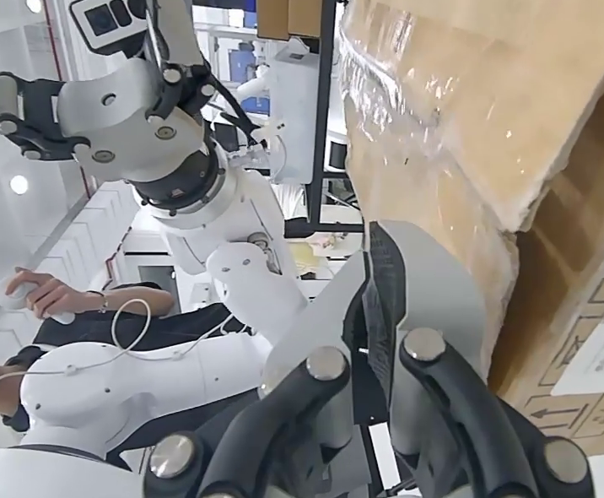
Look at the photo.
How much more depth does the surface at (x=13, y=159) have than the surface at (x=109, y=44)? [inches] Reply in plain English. The camera's distance to the surface at (x=13, y=159) is greater than its distance to the surface at (x=109, y=44) by 155 inches.
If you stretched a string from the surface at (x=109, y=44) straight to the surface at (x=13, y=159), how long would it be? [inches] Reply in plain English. A straight line from the surface at (x=109, y=44) to the surface at (x=13, y=159) would be 186 inches long.
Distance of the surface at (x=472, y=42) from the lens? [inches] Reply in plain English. In this image, the depth of the surface at (x=472, y=42) is roughly 5 inches.
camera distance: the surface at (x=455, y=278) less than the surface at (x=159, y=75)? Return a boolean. True
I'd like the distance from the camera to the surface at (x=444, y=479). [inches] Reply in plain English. The surface at (x=444, y=479) appears at a camera distance of 3 inches.
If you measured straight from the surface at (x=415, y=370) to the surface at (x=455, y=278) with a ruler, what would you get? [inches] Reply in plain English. In the real scene, the surface at (x=415, y=370) and the surface at (x=455, y=278) are separated by 1 inch, point to point.
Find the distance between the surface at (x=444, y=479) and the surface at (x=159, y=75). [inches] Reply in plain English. The actual distance between the surface at (x=444, y=479) and the surface at (x=159, y=75) is close to 9 inches.
